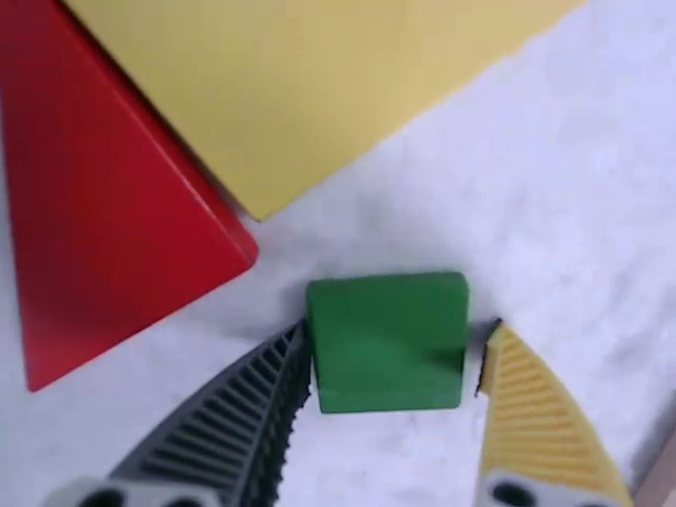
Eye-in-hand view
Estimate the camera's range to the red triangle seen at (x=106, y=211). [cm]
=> 9.4 cm
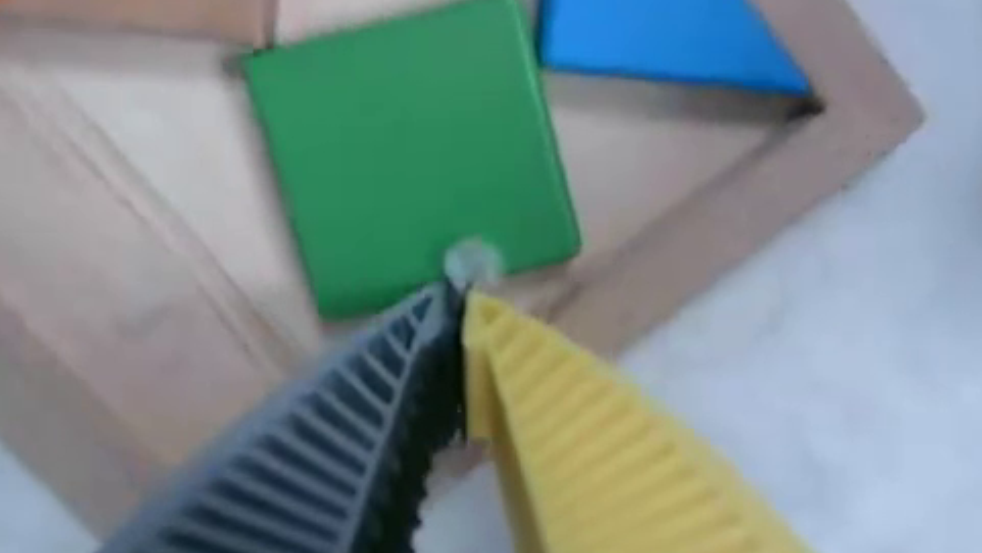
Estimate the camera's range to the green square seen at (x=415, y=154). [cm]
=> 12.1 cm
